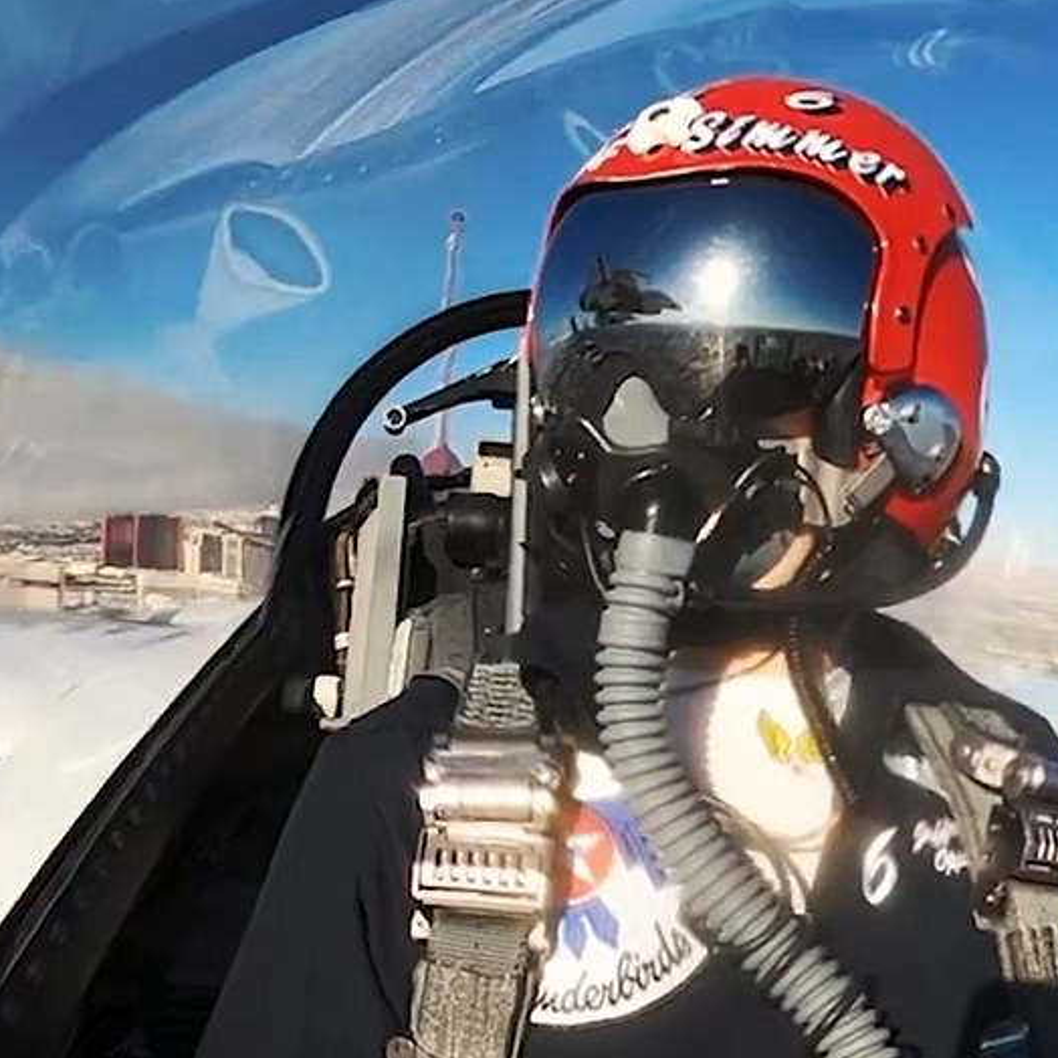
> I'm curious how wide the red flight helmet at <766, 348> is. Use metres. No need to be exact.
0.25 m
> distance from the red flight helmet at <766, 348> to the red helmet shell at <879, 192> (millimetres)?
131 mm
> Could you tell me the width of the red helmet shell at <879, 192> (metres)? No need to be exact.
0.25 m
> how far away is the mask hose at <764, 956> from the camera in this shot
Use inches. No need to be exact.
38 in
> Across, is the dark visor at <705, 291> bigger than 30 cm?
no
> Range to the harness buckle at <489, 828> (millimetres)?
968 mm
